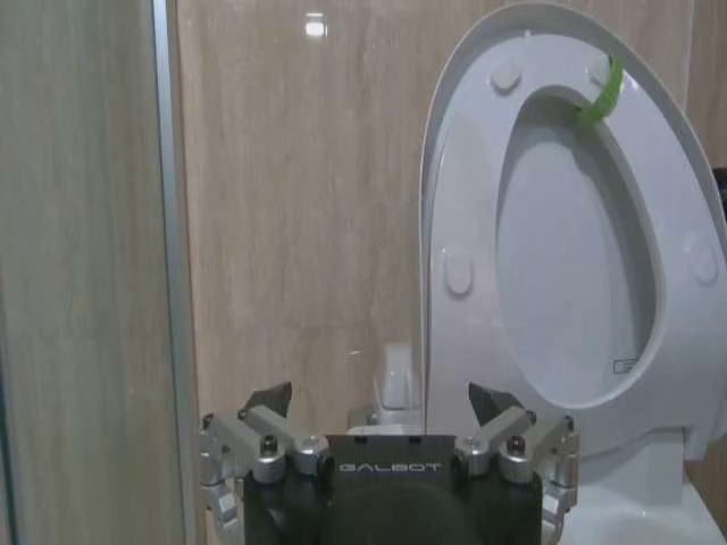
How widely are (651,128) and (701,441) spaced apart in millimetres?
296

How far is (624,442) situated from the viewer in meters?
0.45

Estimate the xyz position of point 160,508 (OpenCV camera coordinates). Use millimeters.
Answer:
(-402, 335, 713)

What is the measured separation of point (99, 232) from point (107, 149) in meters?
0.12

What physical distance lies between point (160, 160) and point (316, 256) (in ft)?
1.07

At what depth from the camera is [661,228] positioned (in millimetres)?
456

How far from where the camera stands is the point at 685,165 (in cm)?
46.2

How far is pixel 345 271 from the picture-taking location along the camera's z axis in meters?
0.78

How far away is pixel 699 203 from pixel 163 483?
92.8 centimetres

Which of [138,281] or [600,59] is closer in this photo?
[600,59]

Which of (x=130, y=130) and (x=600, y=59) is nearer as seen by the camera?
(x=600, y=59)

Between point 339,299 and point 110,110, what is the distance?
509mm

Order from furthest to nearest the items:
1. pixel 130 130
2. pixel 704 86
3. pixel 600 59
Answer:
pixel 704 86
pixel 130 130
pixel 600 59

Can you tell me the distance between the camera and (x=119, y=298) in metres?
0.72

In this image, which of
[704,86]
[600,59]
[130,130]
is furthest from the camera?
[704,86]

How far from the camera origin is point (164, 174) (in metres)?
0.71

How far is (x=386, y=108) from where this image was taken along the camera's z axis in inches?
29.90

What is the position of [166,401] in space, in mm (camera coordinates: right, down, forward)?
(-388, 178, 708)

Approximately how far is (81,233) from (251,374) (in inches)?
15.25

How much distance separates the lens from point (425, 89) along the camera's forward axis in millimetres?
760

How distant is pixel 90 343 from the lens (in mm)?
728

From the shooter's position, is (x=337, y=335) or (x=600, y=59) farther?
(x=337, y=335)

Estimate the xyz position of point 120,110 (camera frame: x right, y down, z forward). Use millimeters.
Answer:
(-466, -237, 691)
